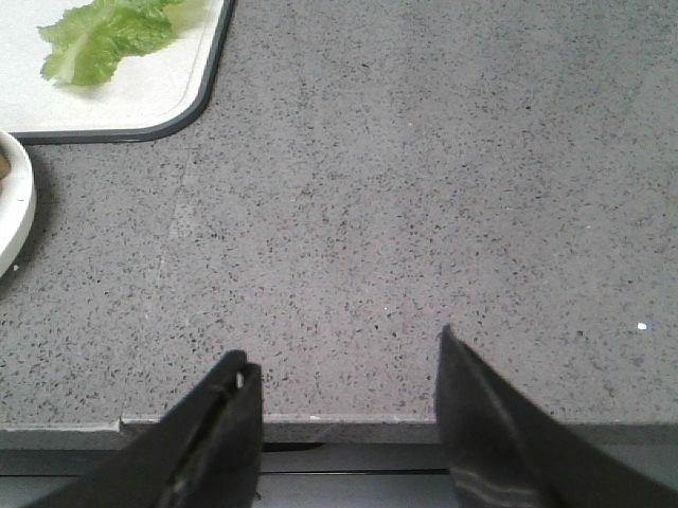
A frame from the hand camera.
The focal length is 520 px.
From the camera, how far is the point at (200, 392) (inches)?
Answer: 4 inches
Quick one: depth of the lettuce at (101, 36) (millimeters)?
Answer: 415 millimeters
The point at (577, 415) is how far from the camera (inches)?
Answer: 10 inches
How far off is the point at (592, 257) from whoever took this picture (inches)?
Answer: 12 inches
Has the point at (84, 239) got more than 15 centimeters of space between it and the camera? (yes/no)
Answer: Yes
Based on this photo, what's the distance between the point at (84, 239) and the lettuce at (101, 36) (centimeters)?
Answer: 19 centimeters
